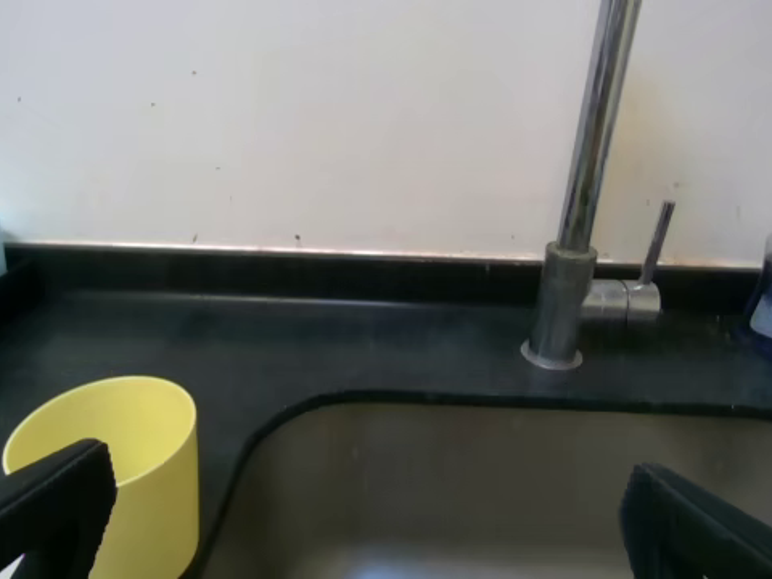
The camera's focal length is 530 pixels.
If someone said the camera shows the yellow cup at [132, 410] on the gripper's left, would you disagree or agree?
agree

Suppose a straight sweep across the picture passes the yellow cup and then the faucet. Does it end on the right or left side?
right

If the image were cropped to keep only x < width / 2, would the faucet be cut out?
yes

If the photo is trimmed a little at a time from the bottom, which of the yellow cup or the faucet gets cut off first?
the yellow cup

